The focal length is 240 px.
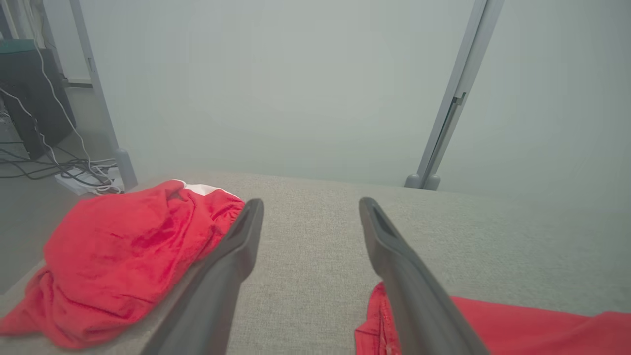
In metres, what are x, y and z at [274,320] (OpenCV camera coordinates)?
(-0.035, 0.114, 0.206)

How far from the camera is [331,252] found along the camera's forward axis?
0.28m

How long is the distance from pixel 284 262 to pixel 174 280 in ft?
0.34

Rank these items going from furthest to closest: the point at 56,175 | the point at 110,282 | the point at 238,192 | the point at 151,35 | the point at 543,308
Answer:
the point at 56,175, the point at 151,35, the point at 238,192, the point at 543,308, the point at 110,282

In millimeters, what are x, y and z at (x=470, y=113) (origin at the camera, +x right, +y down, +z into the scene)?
(460, -221, 699)

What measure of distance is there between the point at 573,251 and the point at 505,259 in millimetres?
131

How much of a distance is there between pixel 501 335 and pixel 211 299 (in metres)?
0.26

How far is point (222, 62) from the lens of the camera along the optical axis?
62.8cm

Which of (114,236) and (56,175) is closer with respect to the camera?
(114,236)

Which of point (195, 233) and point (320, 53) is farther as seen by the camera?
point (320, 53)

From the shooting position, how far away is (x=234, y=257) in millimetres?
74

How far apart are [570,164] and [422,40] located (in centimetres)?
67.0

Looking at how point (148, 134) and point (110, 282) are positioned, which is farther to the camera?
point (148, 134)

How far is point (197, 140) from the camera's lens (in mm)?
739

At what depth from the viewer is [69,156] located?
45.74 inches

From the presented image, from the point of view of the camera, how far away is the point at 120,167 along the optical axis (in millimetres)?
790

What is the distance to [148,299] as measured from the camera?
18.5cm

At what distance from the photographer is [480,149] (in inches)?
29.67

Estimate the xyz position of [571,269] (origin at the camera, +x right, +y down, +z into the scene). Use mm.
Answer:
(326, 103, 287)

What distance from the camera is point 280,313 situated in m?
0.21

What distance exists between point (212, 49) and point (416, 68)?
0.54 metres

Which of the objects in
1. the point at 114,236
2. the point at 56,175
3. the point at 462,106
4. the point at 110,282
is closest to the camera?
the point at 110,282

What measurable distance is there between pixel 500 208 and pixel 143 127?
928mm
